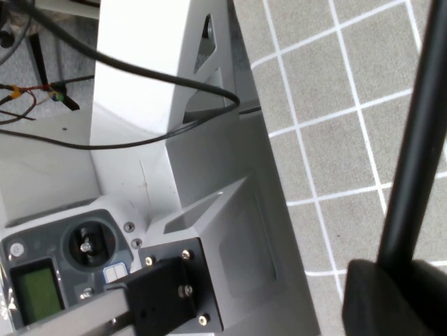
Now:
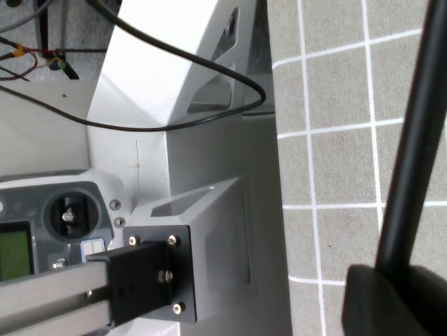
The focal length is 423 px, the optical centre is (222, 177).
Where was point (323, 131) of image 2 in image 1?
[311, 123]
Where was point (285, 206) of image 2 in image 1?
[288, 203]
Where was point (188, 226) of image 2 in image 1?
[198, 238]
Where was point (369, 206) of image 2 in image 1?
[370, 189]
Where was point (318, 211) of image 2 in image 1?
[320, 202]
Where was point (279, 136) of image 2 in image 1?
[270, 135]
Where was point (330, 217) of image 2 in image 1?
[333, 207]
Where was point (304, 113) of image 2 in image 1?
[289, 108]
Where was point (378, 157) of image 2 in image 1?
[369, 139]
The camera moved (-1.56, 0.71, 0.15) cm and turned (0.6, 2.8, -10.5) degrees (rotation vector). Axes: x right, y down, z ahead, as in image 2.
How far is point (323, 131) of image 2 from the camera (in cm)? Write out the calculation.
In image 1: (311, 123)
Lens distortion: small
With the camera's turn undone = (311, 123) rotated by (-0.6, -2.8, 10.5) degrees = (297, 143)
Parallax in x = 297 − 323 = -26 px
Pixels from centre = 297 − 222 = 75 px
Depth = (focal length × move right − pixels from centre × move ahead) / parallax = (423 × (-1.56) − 75 × 0.15) / (-26) = (-659.88 − 11.25) / (-26) = -671.13 / (-26) = 25.8 cm
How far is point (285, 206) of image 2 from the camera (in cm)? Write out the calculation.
In image 1: (288, 203)
Lens distortion: small
With the camera's turn undone = (288, 203) rotated by (-0.6, -2.8, 10.5) degrees = (261, 217)
Parallax in x = 261 − 285 = -24 px
Pixels from centre = 261 − 222 = 39 px
Depth = (focal length × move right − pixels from centre × move ahead) / parallax = (423 × (-1.56) − 39 × 0.15) / (-24) = (-659.88 − 5.85) / (-24) = -665.73 / (-24) = 27.7 cm
